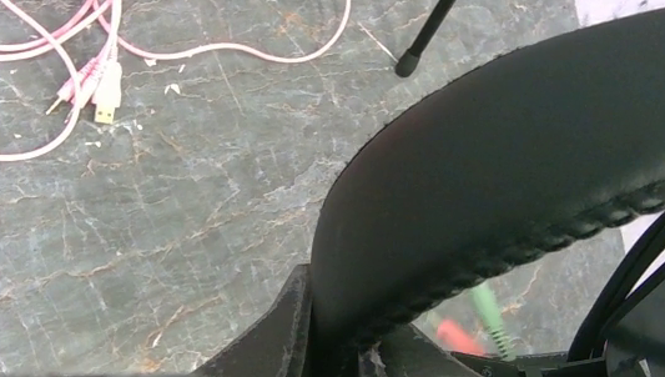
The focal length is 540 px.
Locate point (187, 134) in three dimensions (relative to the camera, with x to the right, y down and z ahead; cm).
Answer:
(-10.7, -4.0, 40.4)

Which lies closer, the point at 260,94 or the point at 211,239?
the point at 211,239

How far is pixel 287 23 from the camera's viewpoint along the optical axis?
47.6 cm

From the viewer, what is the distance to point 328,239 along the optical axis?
0.09 metres

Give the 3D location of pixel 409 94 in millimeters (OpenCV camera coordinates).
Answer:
(78, -94, 542)

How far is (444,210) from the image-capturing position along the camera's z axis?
75 millimetres

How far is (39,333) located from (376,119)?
0.33 meters

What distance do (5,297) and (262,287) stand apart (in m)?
0.17

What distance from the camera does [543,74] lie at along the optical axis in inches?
2.96

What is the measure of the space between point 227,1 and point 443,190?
412 mm

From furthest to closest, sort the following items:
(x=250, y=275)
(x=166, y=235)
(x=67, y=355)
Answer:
(x=250, y=275)
(x=166, y=235)
(x=67, y=355)

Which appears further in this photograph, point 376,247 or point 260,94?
point 260,94

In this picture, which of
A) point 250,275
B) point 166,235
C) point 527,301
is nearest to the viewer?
point 166,235

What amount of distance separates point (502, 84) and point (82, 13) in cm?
36.5

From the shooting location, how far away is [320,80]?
1.582ft

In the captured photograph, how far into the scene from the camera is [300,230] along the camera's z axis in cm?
44.0

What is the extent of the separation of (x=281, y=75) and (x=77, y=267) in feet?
0.73

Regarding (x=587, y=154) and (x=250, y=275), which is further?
(x=250, y=275)

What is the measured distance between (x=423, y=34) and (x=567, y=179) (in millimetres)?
461

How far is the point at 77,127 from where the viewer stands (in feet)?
1.19

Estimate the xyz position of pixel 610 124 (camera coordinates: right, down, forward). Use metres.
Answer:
(0.035, -0.008, 0.068)

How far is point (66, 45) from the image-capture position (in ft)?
1.21

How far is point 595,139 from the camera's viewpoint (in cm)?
6.8
